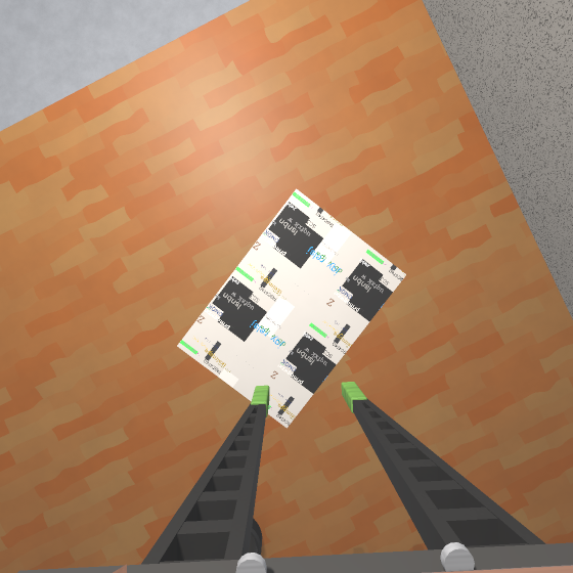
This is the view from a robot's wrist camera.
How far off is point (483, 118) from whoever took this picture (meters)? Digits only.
0.566

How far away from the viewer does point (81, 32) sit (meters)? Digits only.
1.162

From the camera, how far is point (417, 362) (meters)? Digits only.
0.435

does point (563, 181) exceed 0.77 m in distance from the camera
no

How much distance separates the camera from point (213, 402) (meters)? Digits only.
0.435

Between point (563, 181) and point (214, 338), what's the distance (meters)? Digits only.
0.637

